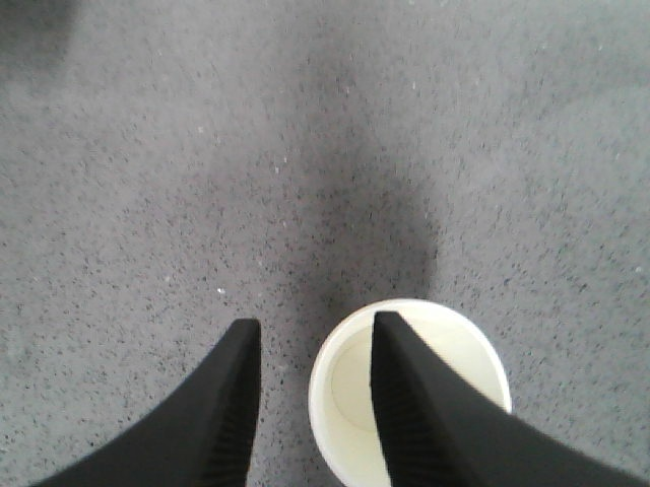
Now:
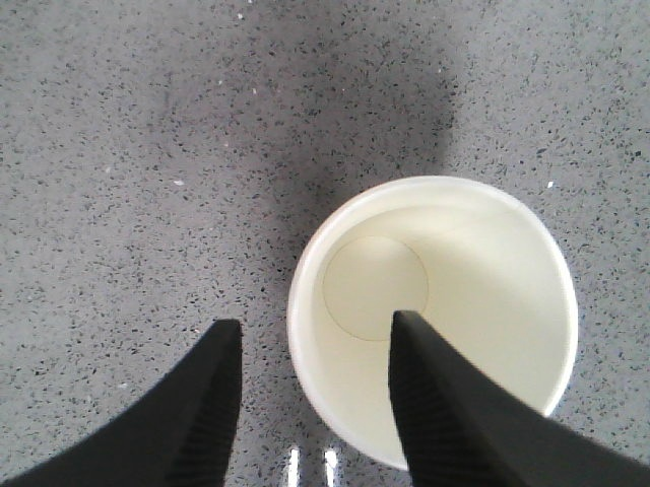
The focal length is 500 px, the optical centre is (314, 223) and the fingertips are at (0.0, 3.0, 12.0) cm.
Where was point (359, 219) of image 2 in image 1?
[361, 327]
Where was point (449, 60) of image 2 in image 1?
[433, 208]
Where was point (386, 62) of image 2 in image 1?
[385, 207]
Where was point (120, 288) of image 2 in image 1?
[167, 375]
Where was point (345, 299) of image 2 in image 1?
[349, 393]
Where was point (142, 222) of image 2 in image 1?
[190, 322]
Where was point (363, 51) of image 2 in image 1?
[368, 198]
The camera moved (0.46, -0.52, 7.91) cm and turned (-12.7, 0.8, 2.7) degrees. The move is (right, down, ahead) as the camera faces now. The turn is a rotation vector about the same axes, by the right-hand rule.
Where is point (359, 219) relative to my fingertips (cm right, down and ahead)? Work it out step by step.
Match in image 1: (361, 327)
Lens distortion: small
With the camera's turn undone = (361, 327) rotated by (12.7, -0.8, -2.7) degrees = (355, 213)
Disparity in y = 213 - 219 = -6 px, too small to triangulate
Depth by eye ~ 15.5 cm
Right of the camera = (x - centre x) * depth / focal length = (359 - 314) * 15.5 / 500 = 1.4 cm
Down from the camera = (y - centre y) * depth / focal length = (219 - 223) * 15.5 / 500 = -0.1 cm
Offset = (right, down, depth) - fingertips = (1.4, -0.1, 15.5) - (0.0, 3.0, 12.0) = (1.4, -3.1, 3.5) cm
Is that point where the fingertips would close? no
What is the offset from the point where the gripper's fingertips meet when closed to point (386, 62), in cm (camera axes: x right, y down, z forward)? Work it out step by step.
Match in image 1: (385, 207)
Lens distortion: small
With the camera's turn undone = (385, 207) rotated by (12.7, -0.8, -2.7) degrees = (377, 90)
Disparity in y = 90 - 62 = 28 px
Pixels from centre = 90 - 223 = -133 px
Depth = (focal length * move down - pixels from centre * move ahead) / disparity = (500 * (-0.52) - (-133) * 7.91) / 28 = (-260 - (-1052.03)) / 28 = 792.03 / 28 = 28.3 cm
Right of the camera = (x - centre x) * depth / focal length = (386 - 314) * 28.3 / 500 = 4.1 cm
Down from the camera = (y - centre y) * depth / focal length = (62 - 223) * 28.3 / 500 = -9.1 cm
Offset = (right, down, depth) - fingertips = (4.1, -9.1, 28.3) - (0.0, 3.0, 12.0) = (4.1, -12.1, 16.3) cm
Is that point where the fingertips would close? no
